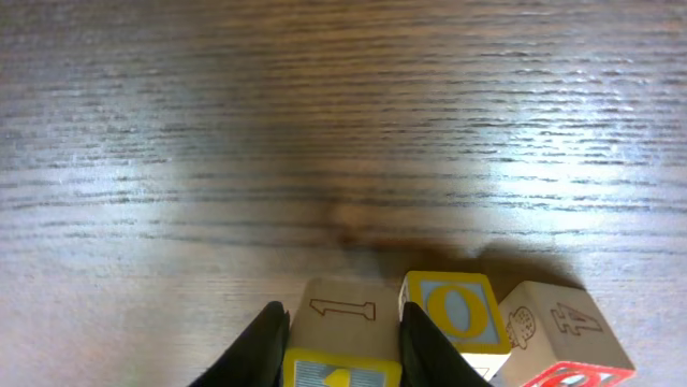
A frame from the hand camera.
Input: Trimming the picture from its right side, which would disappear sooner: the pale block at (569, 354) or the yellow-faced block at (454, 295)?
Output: the pale block
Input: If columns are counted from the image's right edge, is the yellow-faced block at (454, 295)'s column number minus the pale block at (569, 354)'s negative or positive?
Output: positive
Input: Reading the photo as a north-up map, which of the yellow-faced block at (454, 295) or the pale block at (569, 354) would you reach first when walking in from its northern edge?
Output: the yellow-faced block
